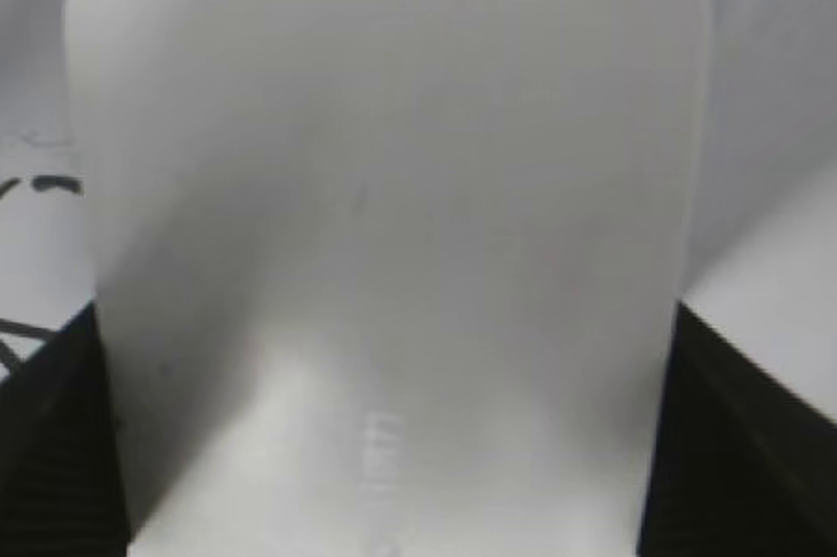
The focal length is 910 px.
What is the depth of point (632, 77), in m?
0.091
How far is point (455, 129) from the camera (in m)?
0.092
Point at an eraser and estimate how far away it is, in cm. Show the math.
Location: (388, 243)
Opposite edges: (94, 247), (683, 247)
Size in the image = 683 - 94 = 589 px
True size ≈ 6.2 cm
Depth = focal length * true size / size in the image = 910 * 6.2 / 589 = 9.6 cm
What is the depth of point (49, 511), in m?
0.083
